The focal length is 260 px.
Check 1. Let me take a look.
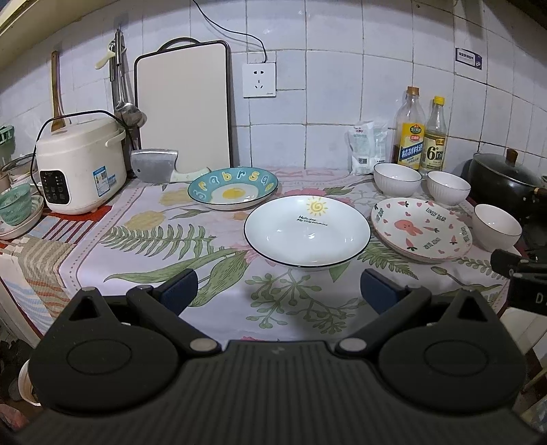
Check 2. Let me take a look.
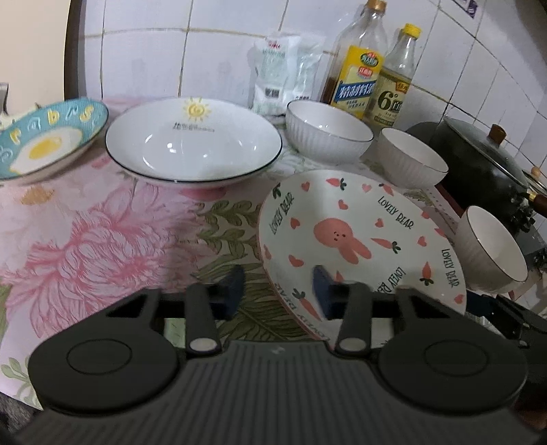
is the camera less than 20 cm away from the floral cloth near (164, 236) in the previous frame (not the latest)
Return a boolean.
False
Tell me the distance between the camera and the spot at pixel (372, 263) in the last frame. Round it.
Close to 21 cm.
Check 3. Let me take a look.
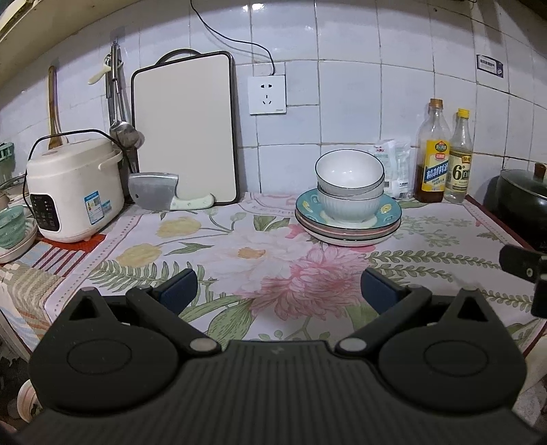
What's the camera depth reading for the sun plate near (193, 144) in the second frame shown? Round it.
Somewhere near 29 cm.
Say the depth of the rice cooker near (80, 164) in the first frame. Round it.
Maybe 45 cm.
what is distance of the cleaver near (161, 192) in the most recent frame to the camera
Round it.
59 cm from the camera.
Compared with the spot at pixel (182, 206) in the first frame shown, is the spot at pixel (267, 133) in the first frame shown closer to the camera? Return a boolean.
False
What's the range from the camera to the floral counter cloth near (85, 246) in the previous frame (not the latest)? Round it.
Somewhere near 16 cm.
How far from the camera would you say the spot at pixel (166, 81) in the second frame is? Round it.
Depth: 37 cm.
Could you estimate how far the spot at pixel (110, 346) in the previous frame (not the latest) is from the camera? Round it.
Estimated at 5 cm.
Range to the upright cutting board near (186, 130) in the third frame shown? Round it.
Maybe 56 cm.
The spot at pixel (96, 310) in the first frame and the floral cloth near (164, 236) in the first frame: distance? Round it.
It's about 40 cm.
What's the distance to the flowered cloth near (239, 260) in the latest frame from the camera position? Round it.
The camera is 41 cm from the flowered cloth near (239, 260) in the latest frame.
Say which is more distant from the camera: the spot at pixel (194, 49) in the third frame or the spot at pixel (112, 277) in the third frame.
The spot at pixel (194, 49) in the third frame is further.
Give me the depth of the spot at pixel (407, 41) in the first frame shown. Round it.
52 cm or so.
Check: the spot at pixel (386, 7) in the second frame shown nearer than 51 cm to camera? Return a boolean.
True
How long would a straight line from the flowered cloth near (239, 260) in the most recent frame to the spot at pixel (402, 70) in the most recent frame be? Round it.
Roughly 56 cm.
